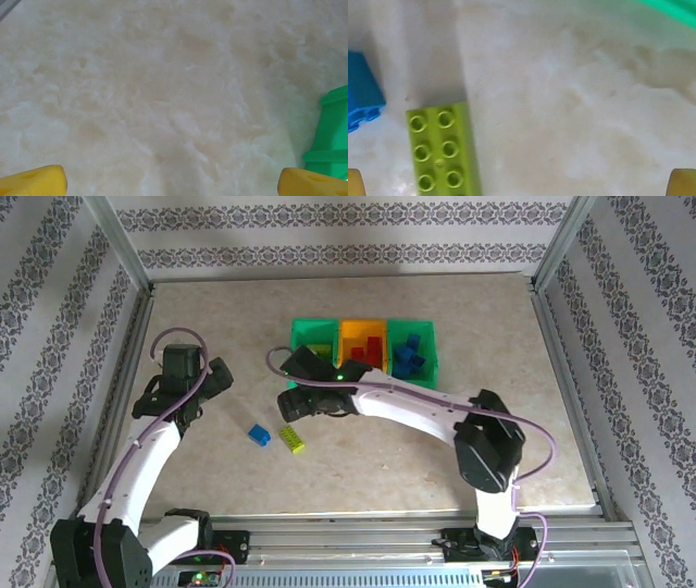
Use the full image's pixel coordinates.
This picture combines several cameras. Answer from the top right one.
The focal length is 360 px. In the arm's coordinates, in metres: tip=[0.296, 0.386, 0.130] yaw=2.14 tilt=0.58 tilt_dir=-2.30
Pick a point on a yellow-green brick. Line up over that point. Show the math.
Yellow-green brick: pixel (445, 162)
Spot straight below the gripper: (550, 133)
Error right in the image: about -0.056 m
Error up in the image: about -0.014 m
Image right, in the arm's axes = (cos(yaw), sin(yaw)) = (cos(2.14), sin(2.14)) = (-0.539, 0.842)
Image up, in the arm's axes = (-sin(yaw), cos(yaw)) = (-0.842, -0.539)
Move = error right * image right + error up * image up = -0.056 * (-0.539, 0.842) + (-0.014) * (-0.842, -0.539) = (0.042, -0.040) m
Target = tip + move = (0.296, 0.386) + (0.042, -0.040) = (0.338, 0.346) m
Length of the move = sqrt(0.042^2 + (-0.040)^2) = 0.058 m
Lined up before the move (within 0.02 m)? 0.058 >= 0.02, so no
